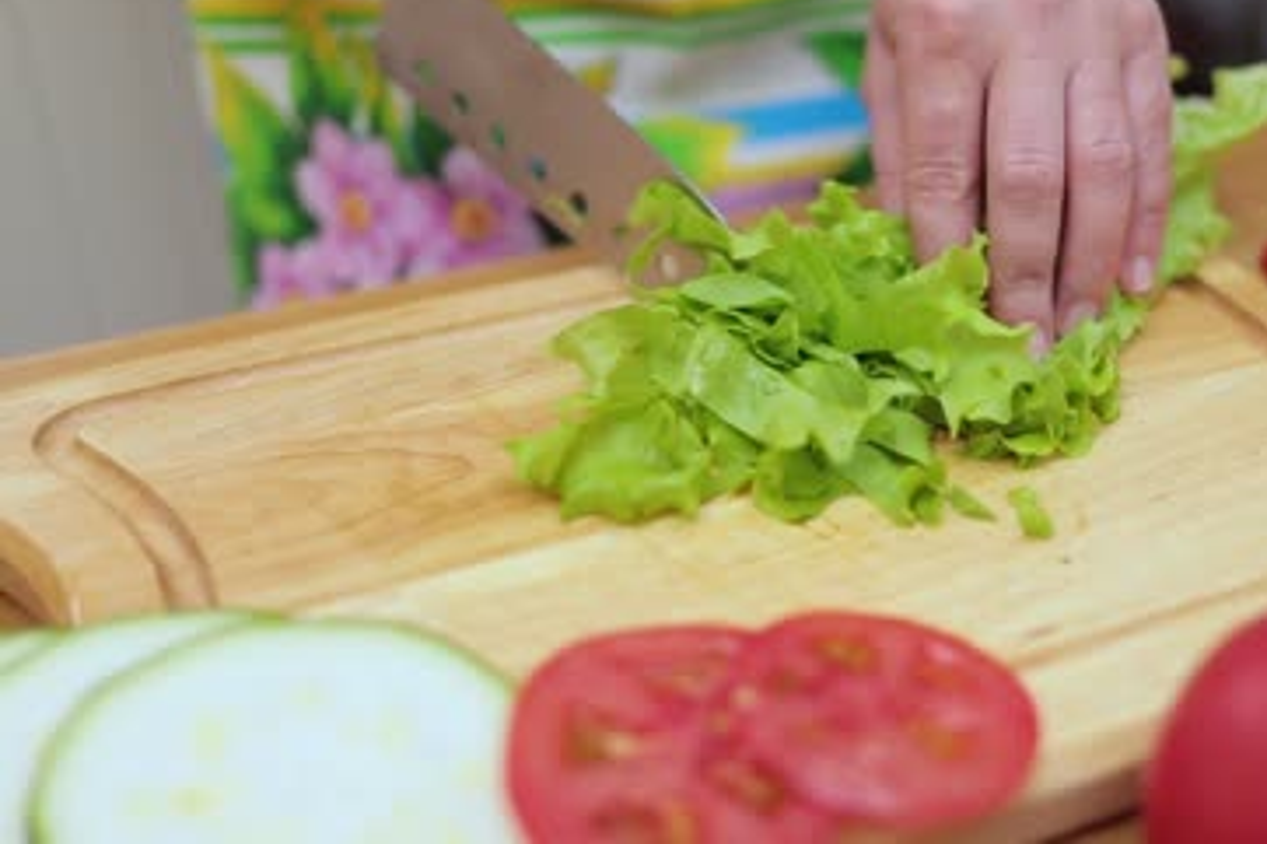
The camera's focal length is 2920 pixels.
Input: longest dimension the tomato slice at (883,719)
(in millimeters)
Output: 69 mm
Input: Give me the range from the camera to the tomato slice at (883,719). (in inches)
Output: 25.9 in
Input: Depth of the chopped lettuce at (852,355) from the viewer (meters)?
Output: 0.796 m
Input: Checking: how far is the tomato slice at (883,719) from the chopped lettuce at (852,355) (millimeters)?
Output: 162 mm
